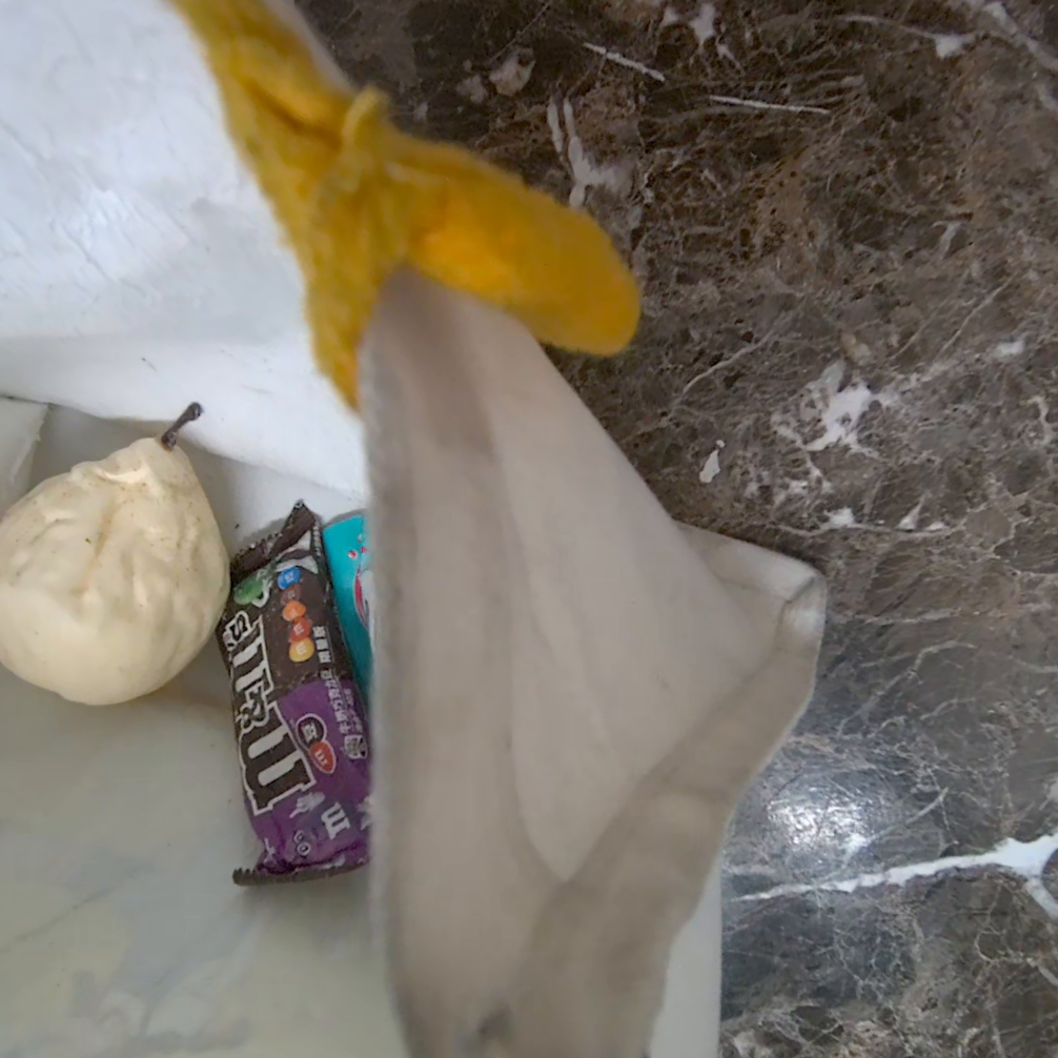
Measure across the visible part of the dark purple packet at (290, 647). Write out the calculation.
Real size ≈ 12.3 cm
Edge pixels: (282, 523), (305, 878)
Size in pixels = √((305 − 282)² + (878 − 523)²) = 356 px
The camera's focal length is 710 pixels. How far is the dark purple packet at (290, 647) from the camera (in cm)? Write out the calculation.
Depth = focal length × real size ÷ size in pixels = 710 × 12.3 ÷ 356 = 24.5 cm
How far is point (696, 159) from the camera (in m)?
0.25
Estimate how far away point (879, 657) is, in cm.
25.4
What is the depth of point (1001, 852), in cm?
25.4
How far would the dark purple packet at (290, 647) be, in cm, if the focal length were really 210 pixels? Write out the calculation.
Depth = focal length × real size ÷ size in pixels = 210 × 12.3 ÷ 356 = 7.3 cm
